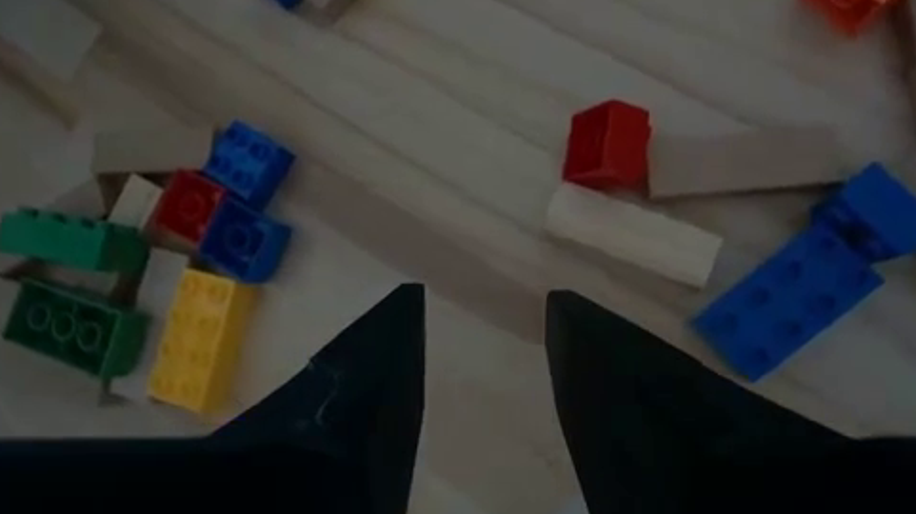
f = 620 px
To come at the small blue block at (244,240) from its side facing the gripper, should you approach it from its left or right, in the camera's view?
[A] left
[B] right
B
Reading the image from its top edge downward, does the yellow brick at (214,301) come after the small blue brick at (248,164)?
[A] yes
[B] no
A
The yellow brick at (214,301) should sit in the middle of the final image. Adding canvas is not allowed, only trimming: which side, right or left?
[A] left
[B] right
B
